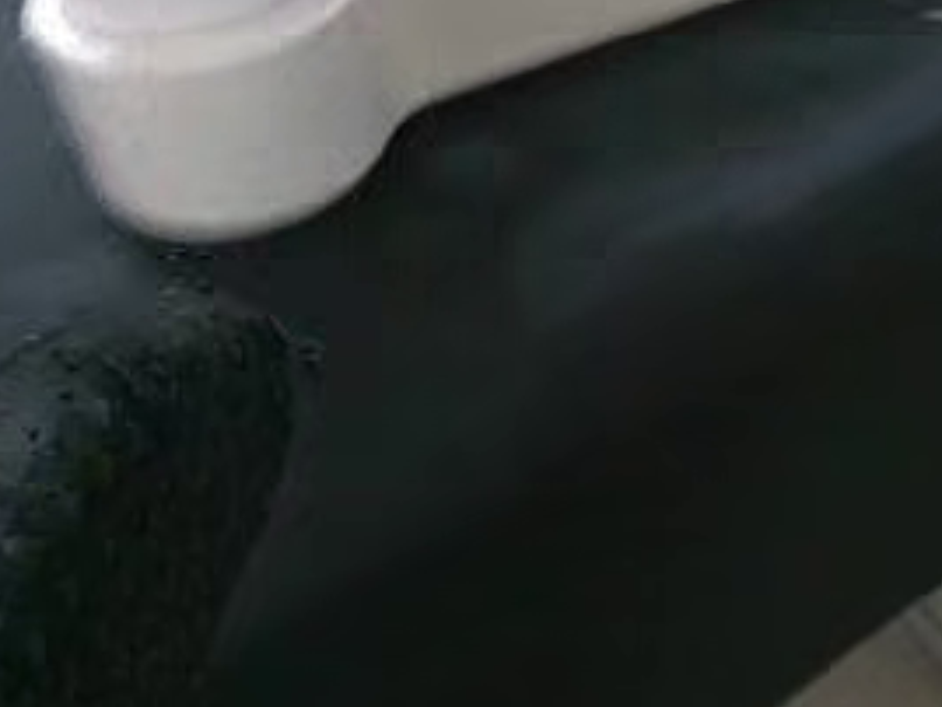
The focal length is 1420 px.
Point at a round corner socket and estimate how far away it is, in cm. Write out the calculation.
Location: (229, 131)
Edges: (62, 109), (408, 105)
Apparent span = √((408 − 62)² + (109 − 105)²) = 346 px
True span ≈ 5.6 cm
Depth = focal length × true span ÷ apparent span = 1420 × 5.6 ÷ 346 = 23.0 cm
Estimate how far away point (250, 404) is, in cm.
9.4
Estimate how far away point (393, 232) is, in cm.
22.5
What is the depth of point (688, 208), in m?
0.227
